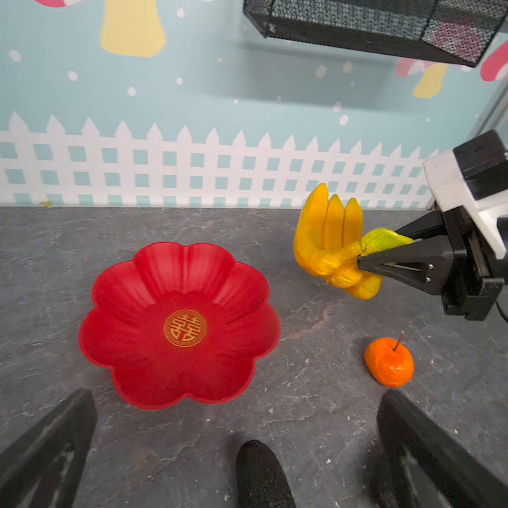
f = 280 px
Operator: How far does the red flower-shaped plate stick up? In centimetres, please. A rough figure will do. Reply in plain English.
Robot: Its top is 5 cm up.
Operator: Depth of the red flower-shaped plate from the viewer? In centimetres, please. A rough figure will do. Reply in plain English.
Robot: Somewhere near 41 cm.
